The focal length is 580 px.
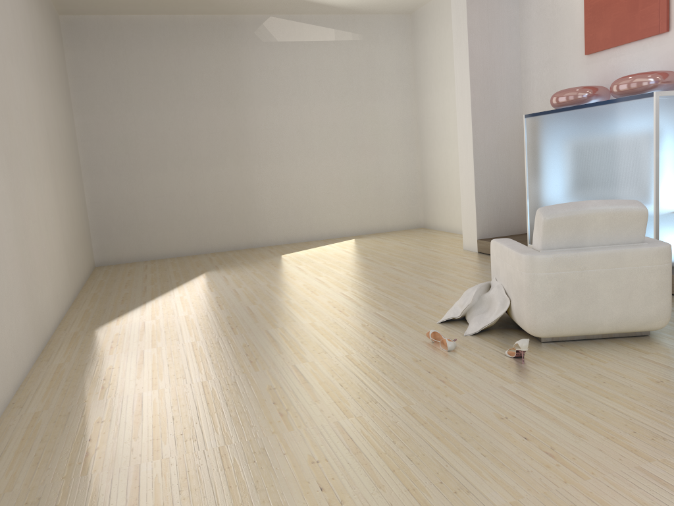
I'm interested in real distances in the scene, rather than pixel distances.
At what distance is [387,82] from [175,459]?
27.1 ft

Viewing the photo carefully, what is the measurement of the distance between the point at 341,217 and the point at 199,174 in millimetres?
2409

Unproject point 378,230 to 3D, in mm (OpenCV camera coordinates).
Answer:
(705, -378, 10007)

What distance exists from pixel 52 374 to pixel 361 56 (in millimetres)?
7358

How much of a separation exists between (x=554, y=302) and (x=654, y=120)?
2.01 metres

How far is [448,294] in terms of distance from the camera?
5.13 m

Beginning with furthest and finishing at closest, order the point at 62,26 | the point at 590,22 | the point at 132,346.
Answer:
the point at 62,26, the point at 590,22, the point at 132,346

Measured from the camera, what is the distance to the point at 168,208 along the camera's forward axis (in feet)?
29.2

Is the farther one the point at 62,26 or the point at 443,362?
the point at 62,26

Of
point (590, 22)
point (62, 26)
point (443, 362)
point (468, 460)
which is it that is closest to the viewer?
point (468, 460)

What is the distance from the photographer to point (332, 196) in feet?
31.8

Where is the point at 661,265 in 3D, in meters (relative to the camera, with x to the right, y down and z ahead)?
(1.92, 0.07, 3.45)

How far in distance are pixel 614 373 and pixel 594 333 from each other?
52cm

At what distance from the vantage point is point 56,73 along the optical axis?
282 inches

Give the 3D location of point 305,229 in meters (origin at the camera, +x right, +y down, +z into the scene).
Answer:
(-0.53, -0.38, 9.61)

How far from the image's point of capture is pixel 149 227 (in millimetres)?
8864

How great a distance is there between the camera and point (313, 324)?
4.52 metres

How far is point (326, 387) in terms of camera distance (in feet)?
10.5

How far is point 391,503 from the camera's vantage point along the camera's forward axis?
2071 mm

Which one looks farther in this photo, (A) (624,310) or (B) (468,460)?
(A) (624,310)

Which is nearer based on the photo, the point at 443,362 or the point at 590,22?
the point at 443,362

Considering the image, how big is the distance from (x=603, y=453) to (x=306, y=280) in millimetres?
4287

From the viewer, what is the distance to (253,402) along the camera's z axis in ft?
10.1
